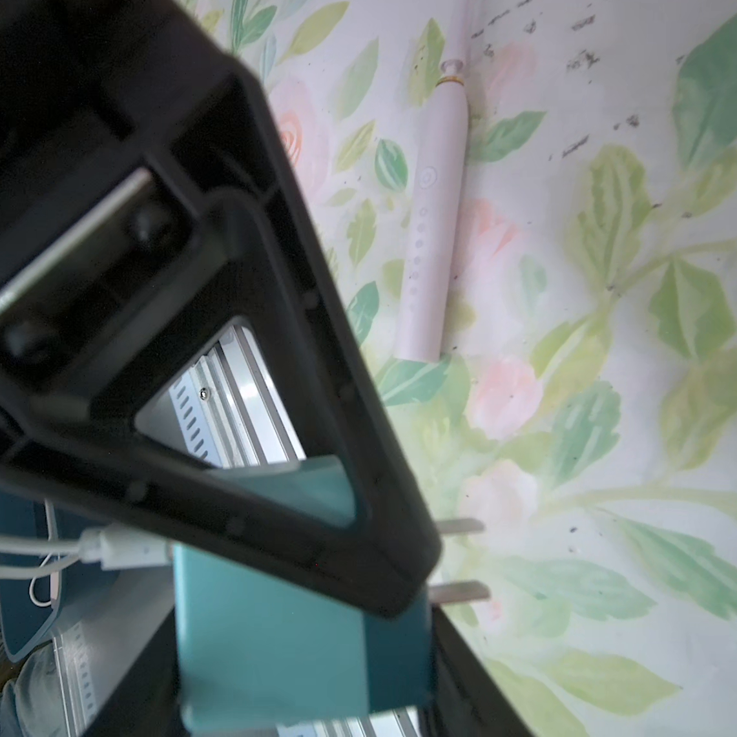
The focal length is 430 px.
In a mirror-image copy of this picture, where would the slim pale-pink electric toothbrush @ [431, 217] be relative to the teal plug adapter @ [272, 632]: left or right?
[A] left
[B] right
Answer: [A]
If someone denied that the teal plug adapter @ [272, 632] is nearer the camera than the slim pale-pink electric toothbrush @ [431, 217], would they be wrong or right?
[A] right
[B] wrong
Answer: [B]
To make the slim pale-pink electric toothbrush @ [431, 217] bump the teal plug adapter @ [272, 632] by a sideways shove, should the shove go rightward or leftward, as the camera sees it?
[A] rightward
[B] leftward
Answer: [B]
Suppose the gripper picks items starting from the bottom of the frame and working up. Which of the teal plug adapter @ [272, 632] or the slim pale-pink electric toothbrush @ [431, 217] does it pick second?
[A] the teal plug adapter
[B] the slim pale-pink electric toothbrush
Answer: [B]
